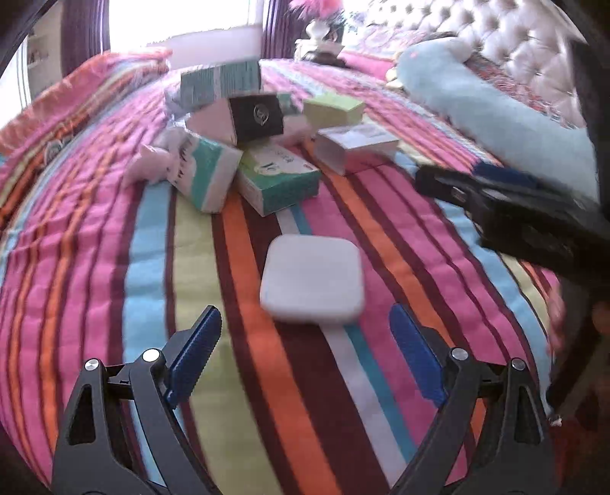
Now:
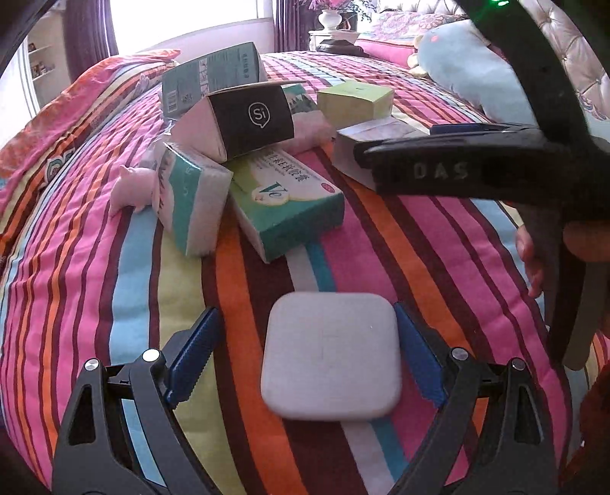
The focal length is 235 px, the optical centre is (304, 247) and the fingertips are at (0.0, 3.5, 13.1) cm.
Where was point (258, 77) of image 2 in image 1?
[259, 86]
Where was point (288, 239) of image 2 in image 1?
[279, 199]
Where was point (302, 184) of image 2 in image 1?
[290, 164]
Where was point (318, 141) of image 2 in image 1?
[301, 139]
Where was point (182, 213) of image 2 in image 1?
[202, 180]
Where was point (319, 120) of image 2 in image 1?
[303, 122]
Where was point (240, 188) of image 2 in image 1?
[244, 165]
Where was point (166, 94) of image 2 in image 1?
[183, 92]
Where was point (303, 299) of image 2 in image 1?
[292, 240]
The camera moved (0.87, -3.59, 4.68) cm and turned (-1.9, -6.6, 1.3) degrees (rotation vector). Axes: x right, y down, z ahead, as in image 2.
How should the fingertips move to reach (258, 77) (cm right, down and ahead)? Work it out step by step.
Match in image 1: (259, 86)
Lens distortion: too large to triangulate
Depth ≈ 13.9 cm
Right of the camera ≈ -3.4 cm
Down from the camera ≈ -12.7 cm
From the fingertips = (right, down, depth) - fingertips = (-3.4, -12.7, 13.9) - (0.0, 3.5, 13.1) = (-3.4, -16.2, 0.8) cm
Between the fingers? no
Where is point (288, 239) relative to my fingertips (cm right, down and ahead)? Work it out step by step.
Match in image 1: (279, 199)
Lens distortion: small
With the camera's turn undone = (279, 199) rotated by (1.9, 6.6, -1.3) degrees = (305, 191)
Shift in y = 191 - 239 = -48 px
Pixels from centre = 191 - 247 = -56 px
Depth = (focal length × move down - pixels from centre × move ahead) / shift = (235 × (-3.59) - (-56) × 4.68) / (-48) = (-843.65 - (-262.08)) / (-48) = -581.57 / (-48) = 12.1 cm
Right of the camera = (x - centre x) × depth / focal length = (288 - 304) × 12.1 / 235 = -0.8 cm
Down from the camera = (y - centre y) × depth / focal length = (239 - 247) × 12.1 / 235 = -0.4 cm
From the fingertips = (right, down, depth) - fingertips = (-0.8, -0.4, 12.1) - (0.0, 3.5, 13.1) = (-0.8, -3.9, -1.0) cm
Between the fingers? no
